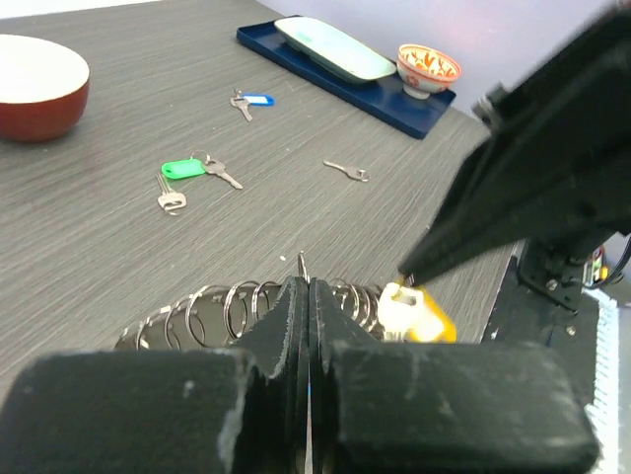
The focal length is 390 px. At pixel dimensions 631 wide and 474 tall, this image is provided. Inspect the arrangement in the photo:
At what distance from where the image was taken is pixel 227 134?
463mm

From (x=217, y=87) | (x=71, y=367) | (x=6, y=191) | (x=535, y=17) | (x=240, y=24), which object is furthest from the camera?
(x=240, y=24)

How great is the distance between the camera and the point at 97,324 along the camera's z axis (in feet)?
0.894

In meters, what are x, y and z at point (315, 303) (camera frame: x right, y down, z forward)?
(0.000, 0.019, 0.112)

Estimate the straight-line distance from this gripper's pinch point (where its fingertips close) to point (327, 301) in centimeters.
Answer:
3.6

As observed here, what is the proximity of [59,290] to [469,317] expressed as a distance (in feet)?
1.144

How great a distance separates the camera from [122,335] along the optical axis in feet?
0.893

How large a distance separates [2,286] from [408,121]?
535 mm

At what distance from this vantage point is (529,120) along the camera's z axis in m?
0.162

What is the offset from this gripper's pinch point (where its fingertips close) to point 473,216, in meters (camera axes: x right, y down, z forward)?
(0.069, -0.028, 0.012)

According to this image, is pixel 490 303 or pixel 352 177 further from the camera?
pixel 352 177

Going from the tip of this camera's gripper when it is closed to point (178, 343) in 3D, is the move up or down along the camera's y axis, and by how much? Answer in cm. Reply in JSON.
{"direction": "down", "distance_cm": 5.8}

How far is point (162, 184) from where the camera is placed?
1.245ft

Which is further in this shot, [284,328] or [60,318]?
[60,318]

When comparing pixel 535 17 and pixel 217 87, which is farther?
pixel 535 17

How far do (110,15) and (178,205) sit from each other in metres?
0.426

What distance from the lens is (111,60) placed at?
50.5 cm

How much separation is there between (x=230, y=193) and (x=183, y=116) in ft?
0.465

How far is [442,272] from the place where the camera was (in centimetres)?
17.7

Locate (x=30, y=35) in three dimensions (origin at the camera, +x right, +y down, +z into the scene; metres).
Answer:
(-0.370, -0.263, 0.495)

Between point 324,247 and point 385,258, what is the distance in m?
0.065

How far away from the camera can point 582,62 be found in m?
0.133

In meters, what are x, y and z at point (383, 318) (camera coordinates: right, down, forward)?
(0.031, 0.037, 0.182)

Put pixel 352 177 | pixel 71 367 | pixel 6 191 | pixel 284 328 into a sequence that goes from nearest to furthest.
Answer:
pixel 71 367 → pixel 284 328 → pixel 6 191 → pixel 352 177

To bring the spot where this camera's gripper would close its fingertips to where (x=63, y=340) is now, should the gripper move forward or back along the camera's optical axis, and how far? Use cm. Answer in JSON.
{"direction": "forward", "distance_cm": 11.0}

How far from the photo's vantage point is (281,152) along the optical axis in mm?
467

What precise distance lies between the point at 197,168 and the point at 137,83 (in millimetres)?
180
